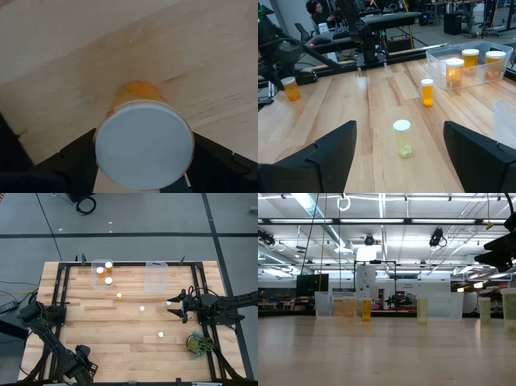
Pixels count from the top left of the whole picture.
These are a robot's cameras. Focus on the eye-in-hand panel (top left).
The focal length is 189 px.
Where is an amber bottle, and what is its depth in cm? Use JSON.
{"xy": [144, 142], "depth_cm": 7.5}
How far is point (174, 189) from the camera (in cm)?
16.2
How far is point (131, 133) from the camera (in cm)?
7.4
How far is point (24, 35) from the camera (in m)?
0.131
